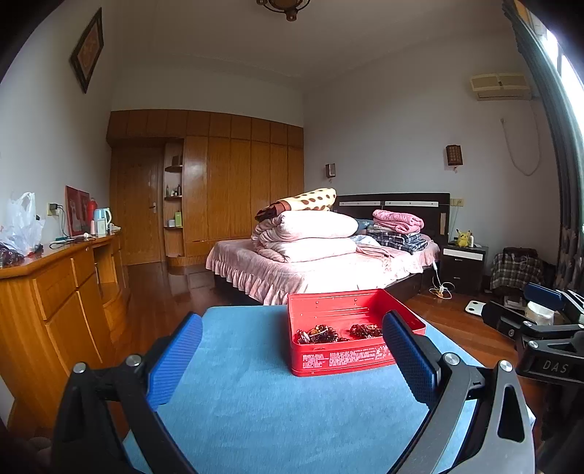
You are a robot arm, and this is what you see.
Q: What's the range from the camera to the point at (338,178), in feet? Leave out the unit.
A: 11.5
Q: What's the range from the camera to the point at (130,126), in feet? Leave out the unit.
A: 7.8
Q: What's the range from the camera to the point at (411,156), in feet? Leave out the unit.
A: 7.9
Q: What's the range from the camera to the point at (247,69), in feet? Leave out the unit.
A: 9.7
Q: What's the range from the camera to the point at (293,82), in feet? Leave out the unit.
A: 11.4
